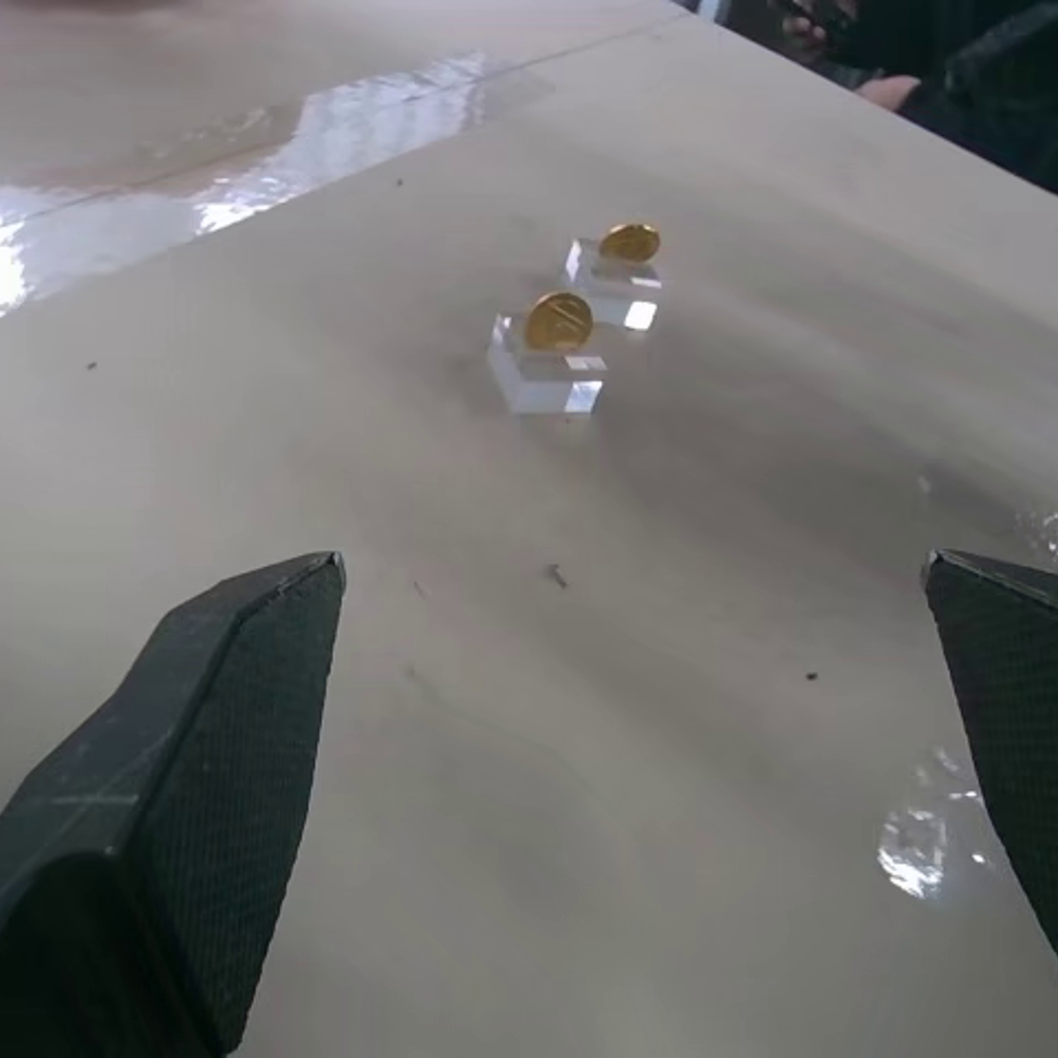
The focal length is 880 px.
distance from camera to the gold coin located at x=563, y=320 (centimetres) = 26.9
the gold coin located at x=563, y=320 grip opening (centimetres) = 2.0
